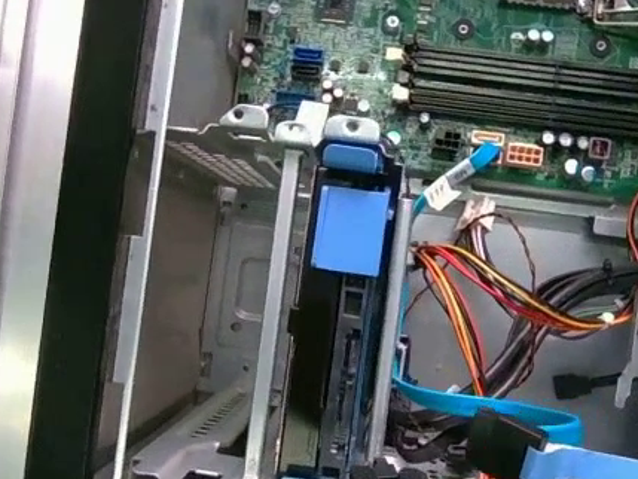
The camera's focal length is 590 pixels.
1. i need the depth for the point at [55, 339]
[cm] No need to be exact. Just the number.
17
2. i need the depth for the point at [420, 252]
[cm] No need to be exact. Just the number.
29
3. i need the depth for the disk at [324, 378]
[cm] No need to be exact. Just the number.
19
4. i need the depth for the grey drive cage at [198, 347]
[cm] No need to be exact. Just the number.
33
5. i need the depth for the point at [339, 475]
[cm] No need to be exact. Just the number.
18
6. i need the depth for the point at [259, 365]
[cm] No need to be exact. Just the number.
19
